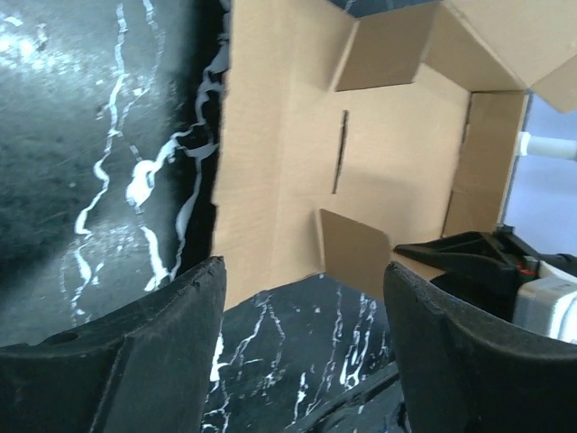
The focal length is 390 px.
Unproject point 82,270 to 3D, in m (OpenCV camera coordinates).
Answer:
(-0.085, 0.022, 0.164)

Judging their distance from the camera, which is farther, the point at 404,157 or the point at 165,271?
the point at 404,157

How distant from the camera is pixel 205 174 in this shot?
19.9cm

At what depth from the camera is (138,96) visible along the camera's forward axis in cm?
16.6

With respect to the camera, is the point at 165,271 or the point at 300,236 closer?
the point at 165,271

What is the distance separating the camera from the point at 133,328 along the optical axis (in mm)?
82

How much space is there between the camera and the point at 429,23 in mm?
218

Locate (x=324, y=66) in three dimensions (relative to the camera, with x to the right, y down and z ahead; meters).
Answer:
(0.023, -0.095, 0.247)

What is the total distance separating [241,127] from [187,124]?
2.5 centimetres

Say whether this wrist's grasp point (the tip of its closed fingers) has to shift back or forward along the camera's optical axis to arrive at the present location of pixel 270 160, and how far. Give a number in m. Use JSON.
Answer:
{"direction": "forward", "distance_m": 0.070}

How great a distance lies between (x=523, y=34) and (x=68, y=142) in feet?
1.083

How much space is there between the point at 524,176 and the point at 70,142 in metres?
0.816

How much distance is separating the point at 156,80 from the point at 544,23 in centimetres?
30.2

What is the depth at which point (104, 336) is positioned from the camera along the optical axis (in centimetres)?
7.7

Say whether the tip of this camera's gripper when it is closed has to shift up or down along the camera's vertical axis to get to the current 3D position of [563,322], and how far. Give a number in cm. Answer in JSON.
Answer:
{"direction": "down", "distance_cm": 4.3}

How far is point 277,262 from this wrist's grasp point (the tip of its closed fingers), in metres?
0.106

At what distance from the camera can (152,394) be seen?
0.083 meters

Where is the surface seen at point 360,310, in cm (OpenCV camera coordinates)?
(6.7, 8.8, 36.0)

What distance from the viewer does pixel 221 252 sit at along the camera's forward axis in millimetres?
195

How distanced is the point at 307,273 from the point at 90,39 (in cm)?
19.1

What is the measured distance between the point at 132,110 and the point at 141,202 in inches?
1.56

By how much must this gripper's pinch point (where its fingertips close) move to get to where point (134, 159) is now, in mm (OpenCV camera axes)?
(-72, -44, 22)

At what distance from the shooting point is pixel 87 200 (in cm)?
16.0

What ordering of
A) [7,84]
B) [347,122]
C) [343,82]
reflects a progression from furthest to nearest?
[347,122] → [343,82] → [7,84]

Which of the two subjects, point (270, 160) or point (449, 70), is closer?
point (270, 160)

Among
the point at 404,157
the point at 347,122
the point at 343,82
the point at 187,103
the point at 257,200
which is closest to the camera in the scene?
the point at 187,103

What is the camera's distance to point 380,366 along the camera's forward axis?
425 millimetres
